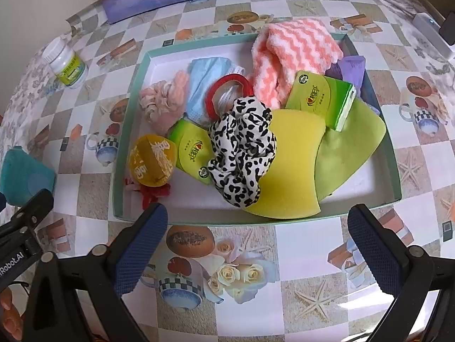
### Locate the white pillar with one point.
Not visible.

### Find a yellow ball. Give the pixel, then the depth in cm.
(151, 160), 18.9 cm

